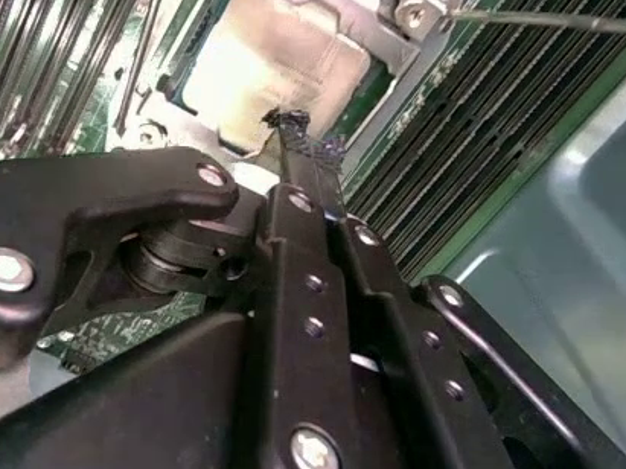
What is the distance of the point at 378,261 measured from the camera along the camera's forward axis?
0.401ft

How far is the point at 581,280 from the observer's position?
17.3 centimetres

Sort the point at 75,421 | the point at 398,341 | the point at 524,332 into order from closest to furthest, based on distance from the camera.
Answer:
the point at 75,421
the point at 398,341
the point at 524,332

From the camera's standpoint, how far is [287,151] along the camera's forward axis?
5.96 inches

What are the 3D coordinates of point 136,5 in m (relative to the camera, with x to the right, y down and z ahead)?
(-0.048, -0.063, 0.158)

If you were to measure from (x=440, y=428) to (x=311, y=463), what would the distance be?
23 millimetres

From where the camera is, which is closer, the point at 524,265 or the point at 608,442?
the point at 608,442

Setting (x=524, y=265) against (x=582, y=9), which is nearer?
(x=582, y=9)

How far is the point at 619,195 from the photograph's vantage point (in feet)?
0.58

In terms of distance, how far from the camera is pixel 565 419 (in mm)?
104

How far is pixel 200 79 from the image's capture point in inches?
6.50

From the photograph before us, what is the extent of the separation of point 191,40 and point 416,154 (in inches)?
3.07

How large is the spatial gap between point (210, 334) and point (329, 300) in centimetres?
2.0

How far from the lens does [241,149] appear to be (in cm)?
18.0

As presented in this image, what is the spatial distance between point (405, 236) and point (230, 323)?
13.1cm

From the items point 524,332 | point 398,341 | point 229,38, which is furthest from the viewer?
point 524,332

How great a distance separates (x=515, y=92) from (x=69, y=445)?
0.539 ft

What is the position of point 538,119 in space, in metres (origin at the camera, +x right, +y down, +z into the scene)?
(0.068, -0.035, 0.189)

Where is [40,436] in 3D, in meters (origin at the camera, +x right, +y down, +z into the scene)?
(-0.026, 0.019, 0.056)

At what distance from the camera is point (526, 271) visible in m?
0.19

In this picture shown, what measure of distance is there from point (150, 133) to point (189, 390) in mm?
119

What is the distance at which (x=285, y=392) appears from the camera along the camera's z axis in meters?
0.07
